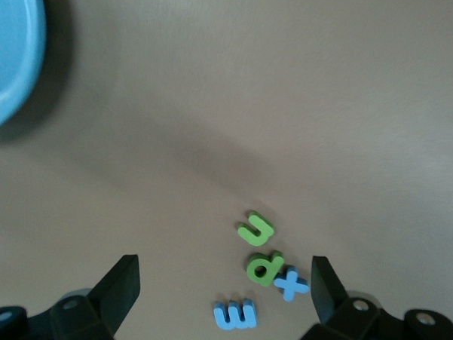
need to line up on the blue plate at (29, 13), how much each way
No need to be exact. left 5 inches, then up 6 inches
Fingertips: closer than 7.1 inches to the small green letter at (272, 266)? yes
Forward gap along the gripper's axis between gripper tips and the blue plate? No need to be exact. 2 inches
